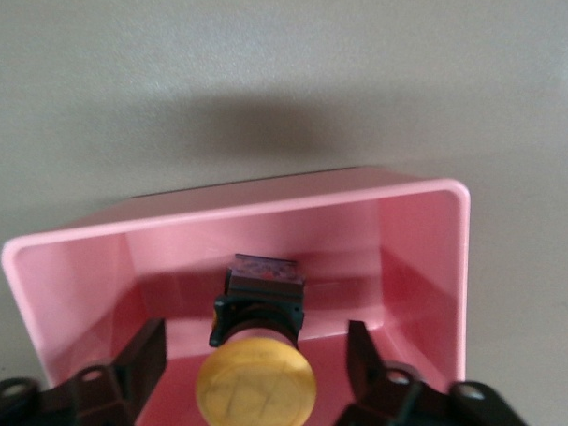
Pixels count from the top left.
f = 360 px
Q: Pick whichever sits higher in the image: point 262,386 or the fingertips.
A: the fingertips
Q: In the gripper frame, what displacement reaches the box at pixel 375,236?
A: right: 2.3 inches; up: 1.5 inches; forward: 1.2 inches
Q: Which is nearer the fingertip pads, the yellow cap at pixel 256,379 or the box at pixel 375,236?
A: the yellow cap
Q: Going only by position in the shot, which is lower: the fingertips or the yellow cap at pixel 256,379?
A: the yellow cap at pixel 256,379
